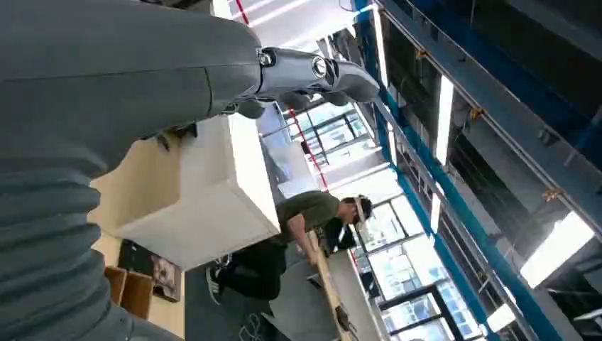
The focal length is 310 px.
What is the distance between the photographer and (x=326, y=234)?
3.023 metres

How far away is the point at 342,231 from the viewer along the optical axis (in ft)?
9.798

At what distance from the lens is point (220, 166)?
0.836m
